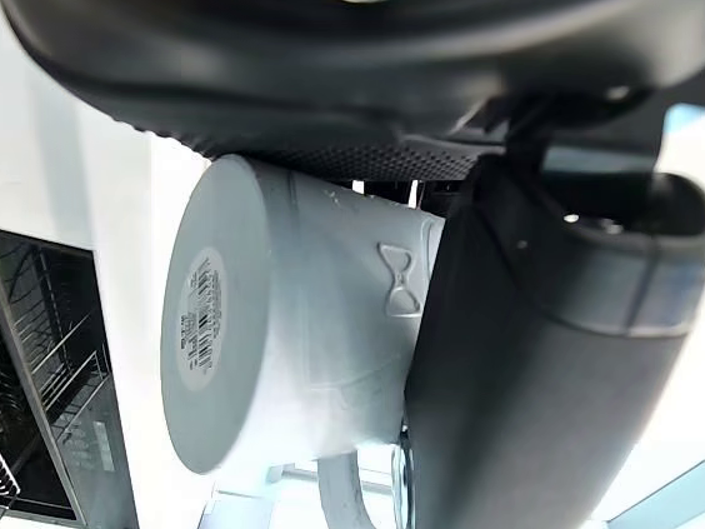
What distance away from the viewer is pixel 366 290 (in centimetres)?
7.2

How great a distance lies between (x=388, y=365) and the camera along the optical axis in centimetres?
7.2

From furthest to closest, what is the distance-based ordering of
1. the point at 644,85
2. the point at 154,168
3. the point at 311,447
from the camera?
the point at 154,168, the point at 311,447, the point at 644,85

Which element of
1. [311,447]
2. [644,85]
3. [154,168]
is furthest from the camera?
[154,168]

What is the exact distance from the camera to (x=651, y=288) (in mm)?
41

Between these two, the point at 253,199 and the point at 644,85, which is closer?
the point at 644,85

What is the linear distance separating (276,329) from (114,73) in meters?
0.042

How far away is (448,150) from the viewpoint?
0.066m

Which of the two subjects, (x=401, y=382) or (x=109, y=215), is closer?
(x=401, y=382)

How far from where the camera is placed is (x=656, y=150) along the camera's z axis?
0.046m

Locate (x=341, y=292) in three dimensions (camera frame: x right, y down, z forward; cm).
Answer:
(-0.2, 0.5, 6.9)

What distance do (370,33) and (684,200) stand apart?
0.044 m

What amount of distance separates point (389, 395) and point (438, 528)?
24 millimetres

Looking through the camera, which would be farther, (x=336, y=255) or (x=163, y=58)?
(x=336, y=255)

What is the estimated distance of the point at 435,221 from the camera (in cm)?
8.8

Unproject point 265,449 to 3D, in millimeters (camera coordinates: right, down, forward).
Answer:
(-15, 33, 65)

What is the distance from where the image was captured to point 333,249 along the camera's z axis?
0.071 meters

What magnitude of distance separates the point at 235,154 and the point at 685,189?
0.245 feet

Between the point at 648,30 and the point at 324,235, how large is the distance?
5.2 cm

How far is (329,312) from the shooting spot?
6.7 centimetres

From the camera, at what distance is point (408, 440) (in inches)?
2.85

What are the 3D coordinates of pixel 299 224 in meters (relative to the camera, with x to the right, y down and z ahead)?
(-0.010, -0.007, 0.070)
